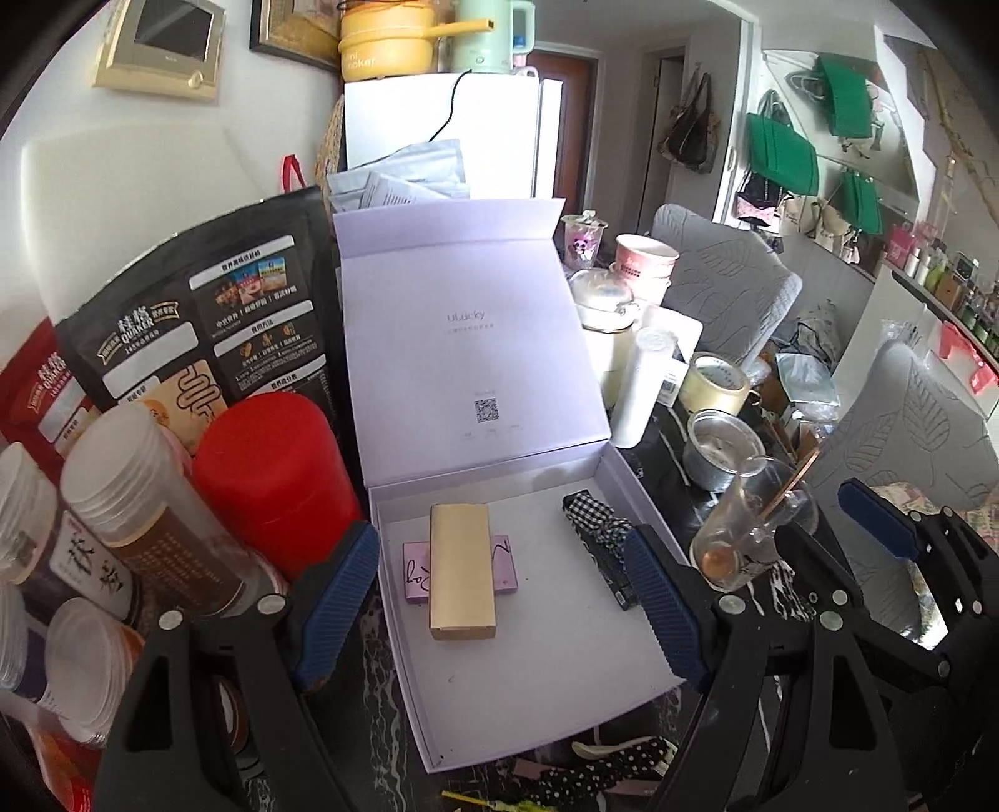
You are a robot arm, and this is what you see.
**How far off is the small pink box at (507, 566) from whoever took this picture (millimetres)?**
293

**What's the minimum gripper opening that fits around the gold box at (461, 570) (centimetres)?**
4.3

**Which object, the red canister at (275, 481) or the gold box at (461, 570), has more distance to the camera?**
gold box

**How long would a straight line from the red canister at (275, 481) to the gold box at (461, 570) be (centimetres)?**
13.5

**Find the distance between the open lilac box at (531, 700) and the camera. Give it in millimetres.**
226

